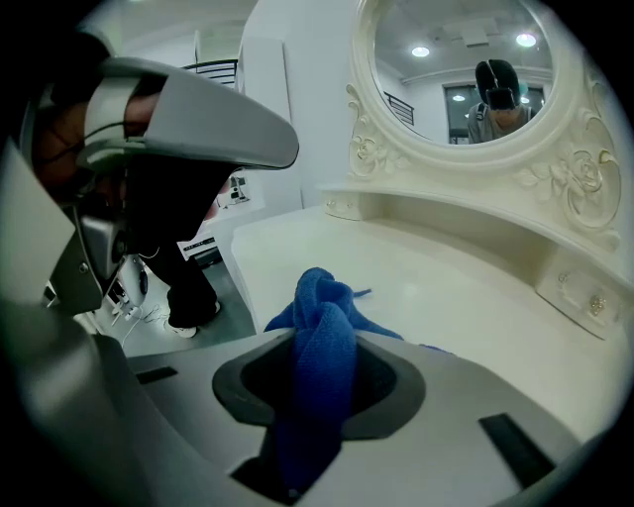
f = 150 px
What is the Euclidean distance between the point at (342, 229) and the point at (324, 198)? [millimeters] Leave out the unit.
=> 165
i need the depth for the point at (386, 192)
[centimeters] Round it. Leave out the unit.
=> 27
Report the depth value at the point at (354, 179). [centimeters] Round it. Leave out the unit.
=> 47
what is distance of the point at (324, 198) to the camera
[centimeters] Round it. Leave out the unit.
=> 46
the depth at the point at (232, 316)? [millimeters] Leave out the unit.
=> 1153
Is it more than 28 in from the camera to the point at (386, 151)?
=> no
